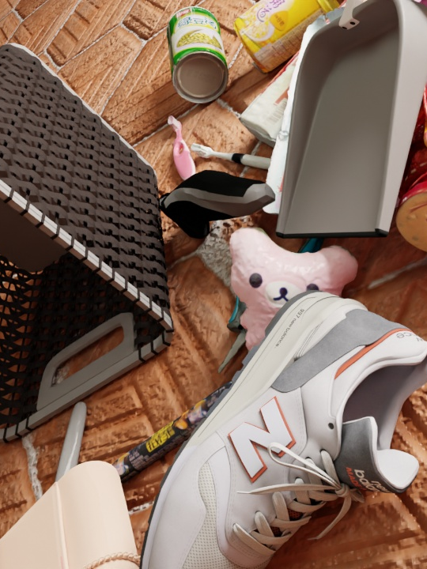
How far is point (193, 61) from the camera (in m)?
0.838
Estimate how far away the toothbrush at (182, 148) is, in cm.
82.4
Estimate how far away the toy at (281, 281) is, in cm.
54.7
